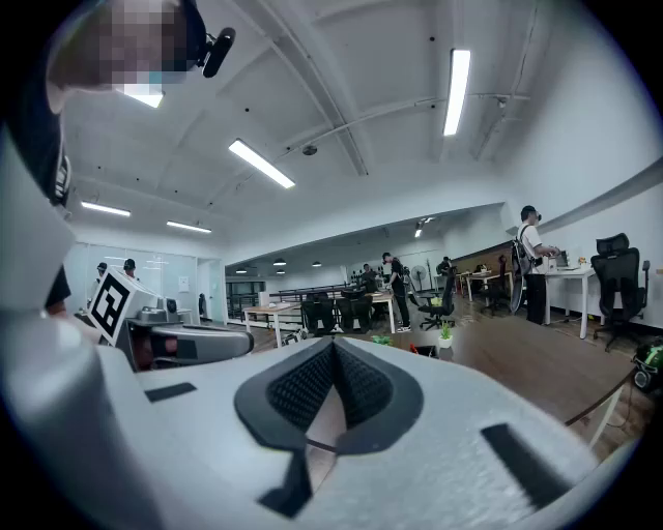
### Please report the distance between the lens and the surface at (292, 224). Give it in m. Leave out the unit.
3.97

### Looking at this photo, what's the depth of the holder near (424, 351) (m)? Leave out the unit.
0.45

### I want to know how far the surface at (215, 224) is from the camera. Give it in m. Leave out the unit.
4.82

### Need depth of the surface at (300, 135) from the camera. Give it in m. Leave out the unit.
2.27

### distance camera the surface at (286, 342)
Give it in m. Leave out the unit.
2.53

